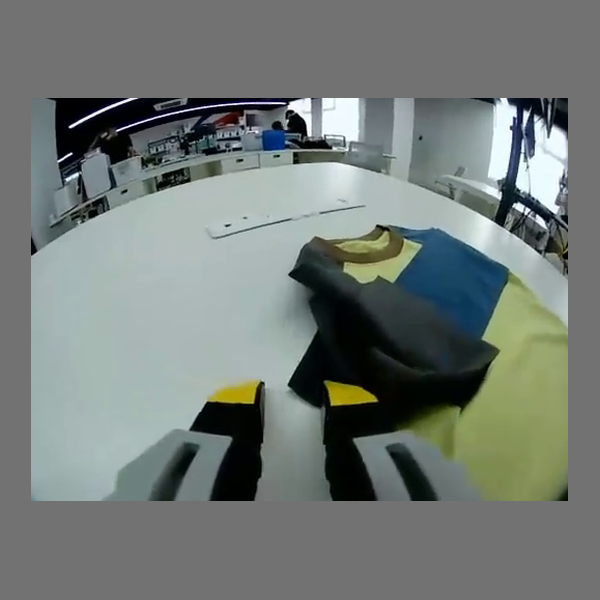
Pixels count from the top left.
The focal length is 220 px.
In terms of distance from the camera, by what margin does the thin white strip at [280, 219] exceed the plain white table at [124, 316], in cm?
about 16 cm

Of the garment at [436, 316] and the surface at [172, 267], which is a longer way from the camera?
the surface at [172, 267]

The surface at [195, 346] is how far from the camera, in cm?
about 15 cm

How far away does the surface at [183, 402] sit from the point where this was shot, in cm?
about 12 cm

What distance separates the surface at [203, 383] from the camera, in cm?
about 13 cm

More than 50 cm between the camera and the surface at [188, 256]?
no

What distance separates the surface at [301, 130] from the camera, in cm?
about 319 cm

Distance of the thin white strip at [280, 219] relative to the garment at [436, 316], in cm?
about 26 cm

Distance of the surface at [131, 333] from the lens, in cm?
about 15 cm

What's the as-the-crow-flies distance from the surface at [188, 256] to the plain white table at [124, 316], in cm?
about 12 cm

